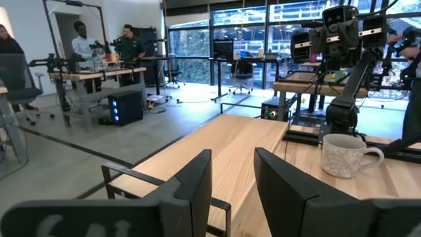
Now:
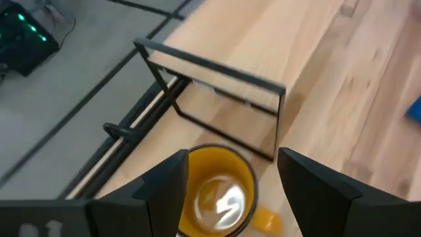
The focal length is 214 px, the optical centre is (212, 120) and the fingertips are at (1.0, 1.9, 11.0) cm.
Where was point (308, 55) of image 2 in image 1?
[247, 190]
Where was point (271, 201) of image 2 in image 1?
out of view
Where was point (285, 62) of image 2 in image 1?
[231, 190]
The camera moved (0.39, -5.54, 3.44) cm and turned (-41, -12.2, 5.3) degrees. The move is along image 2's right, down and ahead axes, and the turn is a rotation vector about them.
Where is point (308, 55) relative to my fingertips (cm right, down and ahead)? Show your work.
Match in image 1: (247, 190)
Lens distortion: small
With the camera's turn undone = (247, 190) rotated by (41, 12.2, -5.3) degrees = (300, 22)
Shift in y = 22 − 55 = -33 px
Pixels from centre = 22 − 120 = -98 px
Depth = (focal length × move down − pixels from centre × move ahead) ÷ shift = (214 × (-5.54) − (-98) × 3.44) ÷ (-33) = (-1185.56 − (-337.12)) ÷ (-33) = -848.44 ÷ (-33) = 25.7 cm
Right of the camera = (x − centre x) × depth ÷ focal length = (308 − 212) × 25.7 ÷ 214 = 11.5 cm
Down from the camera = (y − centre y) × depth ÷ focal length = (55 − 120) × 25.7 ÷ 214 = -7.8 cm
From the fingertips = (right, down, depth) − fingertips = (11.5, -7.8, 25.7) − (1.0, 1.9, 11.0) = (10.5, -9.7, 14.7) cm
Is that point where the fingertips would close? no
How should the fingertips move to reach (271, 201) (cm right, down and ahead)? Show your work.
Match in image 1: out of view, so can't triangulate
Estimated depth ≈ 31.4 cm
Right of the camera = (x − centre x) × depth ÷ focal length = (271 − 212) × 31.4 ÷ 214 = 8.7 cm
Down from the camera = (y − centre y) × depth ÷ focal length = (201 − 120) × 31.4 ÷ 214 = 11.9 cm
From the fingertips = (right, down, depth) − fingertips = (8.7, 11.9, 31.4) − (1.0, 1.9, 11.0) = (7.7, 10.0, 20.4) cm
Is that point where the fingertips would close? no
